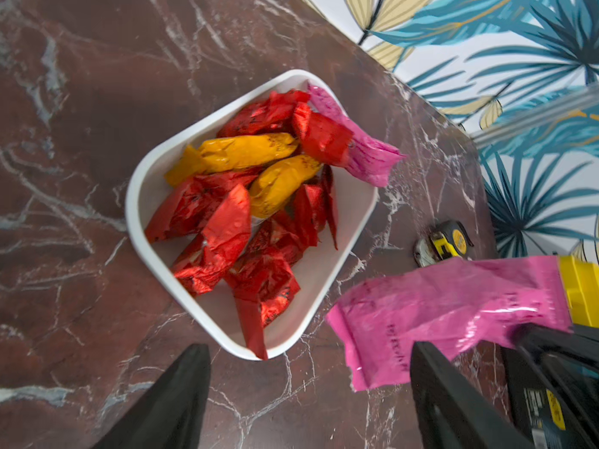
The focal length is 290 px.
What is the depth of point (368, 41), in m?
0.562
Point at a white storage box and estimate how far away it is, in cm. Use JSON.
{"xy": [297, 316], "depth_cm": 23.2}
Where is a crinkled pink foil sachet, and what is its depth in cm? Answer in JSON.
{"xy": [374, 157], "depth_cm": 29.4}
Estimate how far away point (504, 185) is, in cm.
81.7
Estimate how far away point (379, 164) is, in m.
0.300
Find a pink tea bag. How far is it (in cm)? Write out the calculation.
Position in the image: (457, 303)
Edge pixels: (343, 342), (562, 286)
Size in the image = √((562 - 343)² + (342 - 286)²) = 226 px
Actual size ≈ 12.1 cm
Depth = focal length × actual size / size in the image = 290 × 12.1 / 226 = 15.5 cm
